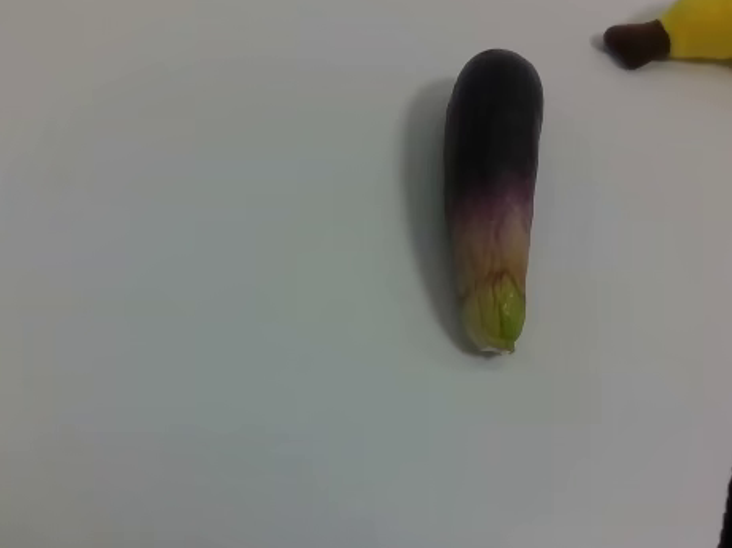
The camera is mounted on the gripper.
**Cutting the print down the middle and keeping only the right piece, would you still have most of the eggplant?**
yes

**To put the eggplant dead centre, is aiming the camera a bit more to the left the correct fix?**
no

